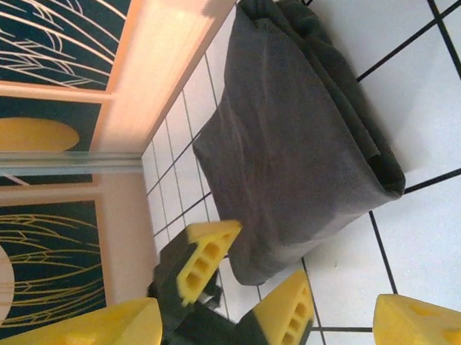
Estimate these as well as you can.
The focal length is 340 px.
**Question:** Tell me how much farther the gripper must advance to line up with the dark charcoal-grey cloth t-shirt at (294, 152).
**Answer:** Around 19.7cm to go.

**Question:** What direction, left or right, puts the gripper in line with the dark charcoal-grey cloth t-shirt at (294, 152)?
**Answer:** Right for the dark charcoal-grey cloth t-shirt at (294, 152).

